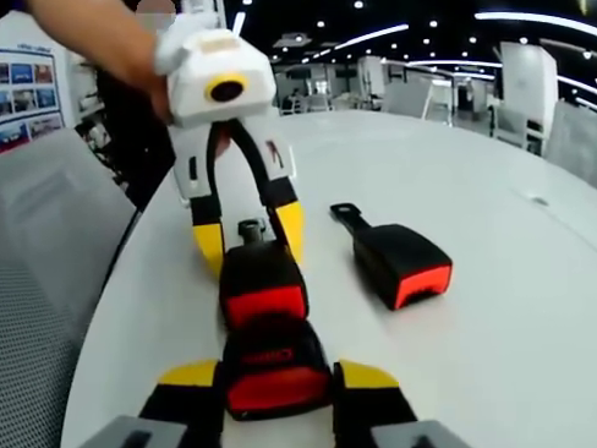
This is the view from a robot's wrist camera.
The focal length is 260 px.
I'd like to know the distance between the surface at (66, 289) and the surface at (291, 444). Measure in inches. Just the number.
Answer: 9.1
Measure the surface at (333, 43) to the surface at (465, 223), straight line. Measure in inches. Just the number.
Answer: 259.7
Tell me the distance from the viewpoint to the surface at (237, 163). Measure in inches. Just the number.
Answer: 21.2
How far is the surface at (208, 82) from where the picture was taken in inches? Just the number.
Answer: 5.0
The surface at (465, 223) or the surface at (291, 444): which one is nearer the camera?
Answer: surface at (291, 444)
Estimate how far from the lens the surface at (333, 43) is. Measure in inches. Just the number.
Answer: 201.4
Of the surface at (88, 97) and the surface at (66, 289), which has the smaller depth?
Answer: surface at (66, 289)
